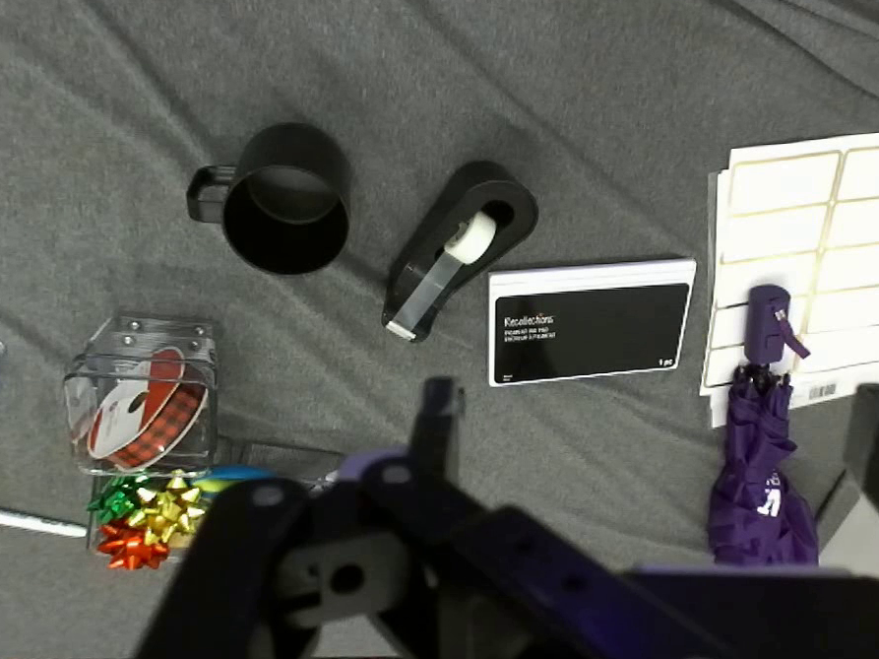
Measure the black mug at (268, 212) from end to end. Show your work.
Physical size: about 10.3 cm
Edge pixels: (226, 239), (346, 164)
Size in the image = sqrt((346 - 226)^2 + (239 - 164)^2) = 142 px
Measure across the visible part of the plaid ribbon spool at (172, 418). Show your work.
Physical size: about 8.6 cm
Edge pixels: (123, 468), (204, 388)
Size in the image = sqrt((204 - 123)^2 + (468 - 388)^2) = 114 px
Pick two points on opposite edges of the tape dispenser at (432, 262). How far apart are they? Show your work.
Physical size: about 16.2 cm
Edge pixels: (382, 314), (515, 179)
Size in the image = sqrt((515 - 382)^2 + (314 - 179)^2) = 190 px
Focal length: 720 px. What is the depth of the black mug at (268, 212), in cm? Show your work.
Distance = focal length * physical size / size in the image = 720 * 10.3 / 142 = 52.2 cm
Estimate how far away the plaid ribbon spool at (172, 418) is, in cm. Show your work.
Distance = focal length * physical size / size in the image = 720 * 8.6 / 114 = 54.3 cm
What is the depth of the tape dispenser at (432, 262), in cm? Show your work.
Distance = focal length * physical size / size in the image = 720 * 16.2 / 190 = 61.4 cm
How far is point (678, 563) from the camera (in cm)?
95.4
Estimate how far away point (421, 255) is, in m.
0.59
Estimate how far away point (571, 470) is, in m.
0.82
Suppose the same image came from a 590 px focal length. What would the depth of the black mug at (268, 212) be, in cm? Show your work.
Distance = focal length * physical size / size in the image = 590 * 10.3 / 142 = 42.8 cm
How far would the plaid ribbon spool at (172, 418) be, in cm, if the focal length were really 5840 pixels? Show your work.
Distance = focal length * physical size / size in the image = 5840 * 8.6 / 114 = 440.6 cm
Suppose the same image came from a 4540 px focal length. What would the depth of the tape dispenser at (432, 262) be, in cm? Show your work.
Distance = focal length * physical size / size in the image = 4540 * 16.2 / 190 = 387.1 cm
